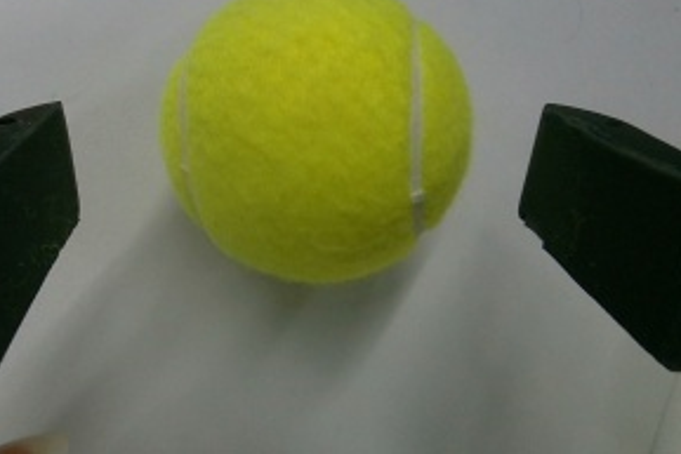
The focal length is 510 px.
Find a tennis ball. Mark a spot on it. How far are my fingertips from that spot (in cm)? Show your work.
Where the fingertips would meet: pixel (288, 149), depth ≈ 10.8 cm
Tennis ball: pixel (316, 107), depth ≈ 8.3 cm
Forward = object depth - fingertip depth = 8.3 - 10.8 = -2.5 cm
Right of the fingertips ≈ 0.4 cm
Down from the fingertips ≈ -0.6 cm
Total distance = sqrt(forward^2 + right^2 + down^2) = sqrt((-2.5)^2 + 0.4^2 + (-0.6)^2) = 2.6 cm
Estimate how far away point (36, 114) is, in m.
0.087
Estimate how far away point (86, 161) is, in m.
0.140
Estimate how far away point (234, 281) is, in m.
0.130
